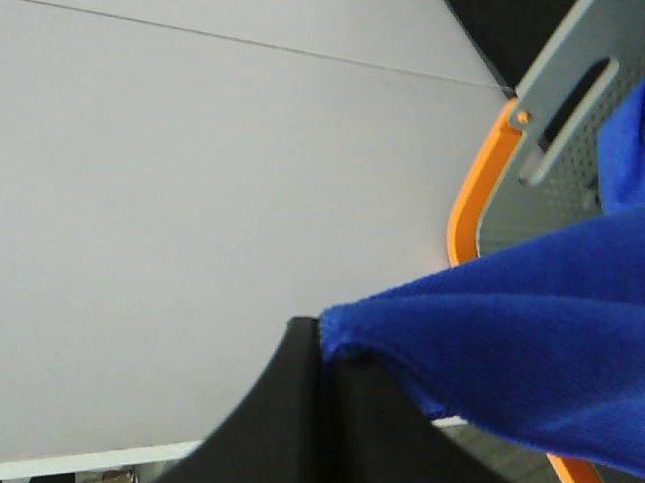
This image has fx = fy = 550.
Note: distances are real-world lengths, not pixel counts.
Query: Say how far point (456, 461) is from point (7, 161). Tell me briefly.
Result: Point (456, 461) and point (7, 161) are 37.8 centimeters apart.
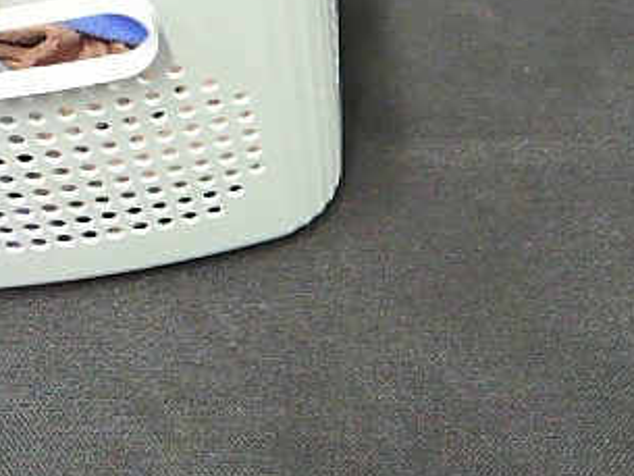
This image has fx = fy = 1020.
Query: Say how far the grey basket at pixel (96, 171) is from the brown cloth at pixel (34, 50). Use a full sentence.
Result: The grey basket at pixel (96, 171) and the brown cloth at pixel (34, 50) are 11.2 centimeters apart.
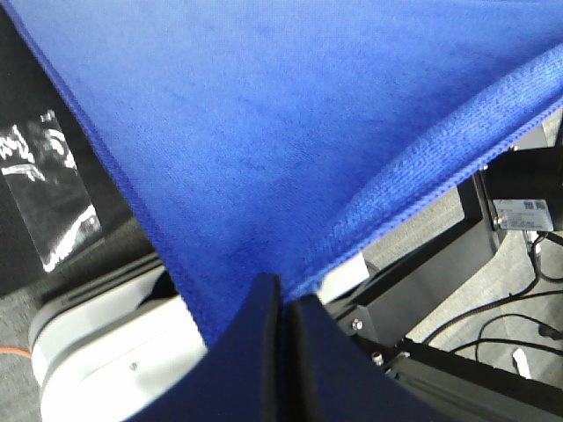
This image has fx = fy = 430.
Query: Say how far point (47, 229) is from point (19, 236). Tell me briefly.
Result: Point (47, 229) and point (19, 236) are 1.8 centimeters apart.
